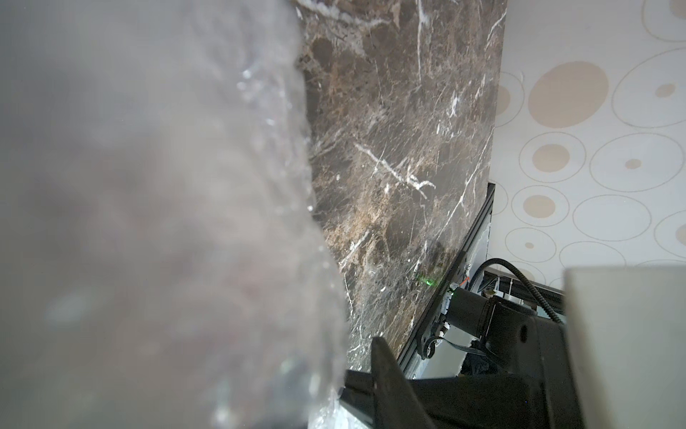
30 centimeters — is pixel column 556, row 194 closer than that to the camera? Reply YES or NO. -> NO
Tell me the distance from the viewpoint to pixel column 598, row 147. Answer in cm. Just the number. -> 43.8
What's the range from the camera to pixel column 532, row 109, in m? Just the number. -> 0.464
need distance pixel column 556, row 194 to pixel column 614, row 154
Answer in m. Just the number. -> 0.110
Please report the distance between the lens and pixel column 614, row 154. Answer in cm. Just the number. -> 42.9
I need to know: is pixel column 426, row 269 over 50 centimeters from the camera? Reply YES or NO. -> NO
